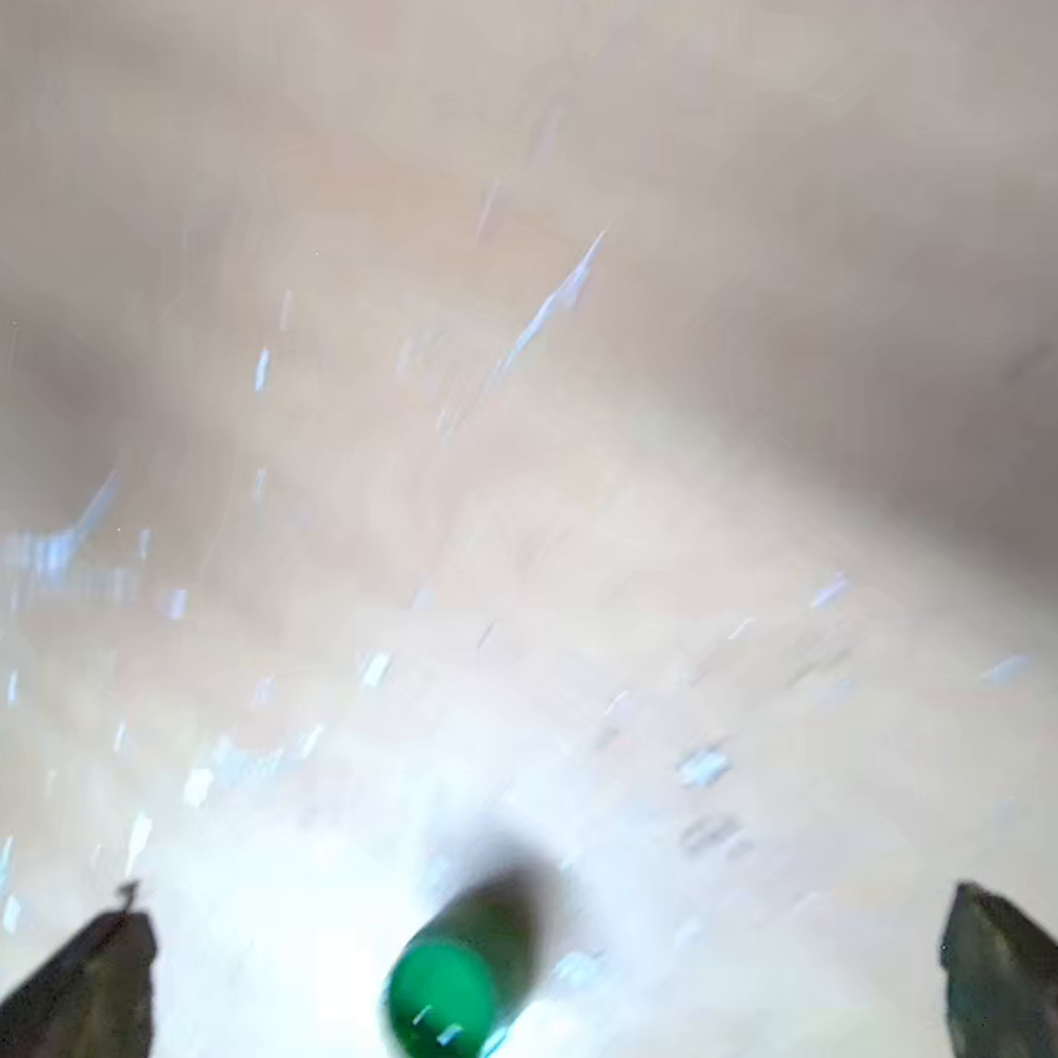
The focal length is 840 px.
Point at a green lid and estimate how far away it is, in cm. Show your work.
Pixel: (436, 996)
Edge pixels: (400, 1047), (486, 961)
Apparent span = sqrt((486 - 400)**2 + (1047 - 961)**2) = 122 px
Actual span ~ 3.0 cm
Depth = focal length * actual span / apparent span = 840 * 3.0 / 122 = 20.7 cm
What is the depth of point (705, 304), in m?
0.254
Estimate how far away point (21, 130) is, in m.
0.344
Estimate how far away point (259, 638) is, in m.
0.271
